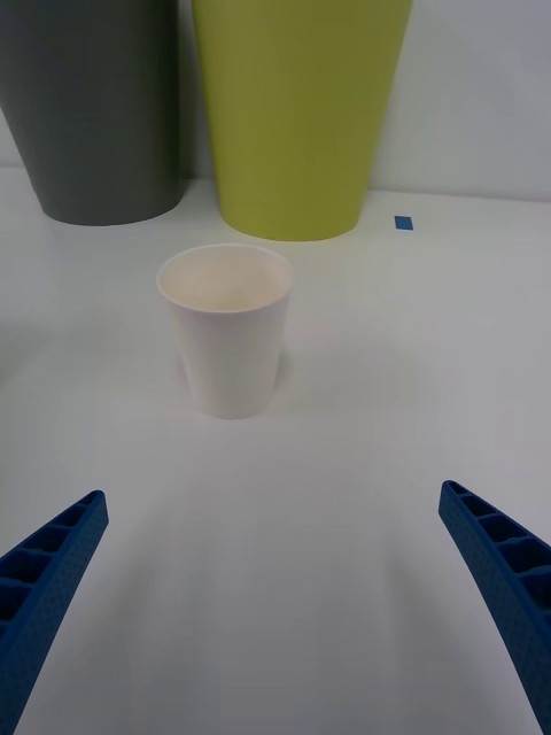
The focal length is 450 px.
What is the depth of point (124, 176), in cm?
44.2
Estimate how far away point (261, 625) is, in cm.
18.1
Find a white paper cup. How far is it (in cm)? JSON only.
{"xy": [229, 319], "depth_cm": 20.9}
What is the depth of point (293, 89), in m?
0.36
